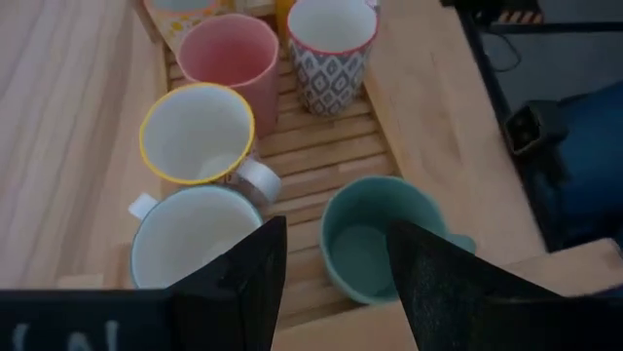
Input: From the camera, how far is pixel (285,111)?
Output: Approximately 37.3 centimetres.
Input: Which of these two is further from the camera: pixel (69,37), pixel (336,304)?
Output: Pixel (69,37), it's more distant.
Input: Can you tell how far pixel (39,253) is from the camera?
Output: I'd estimate 30.2 centimetres.
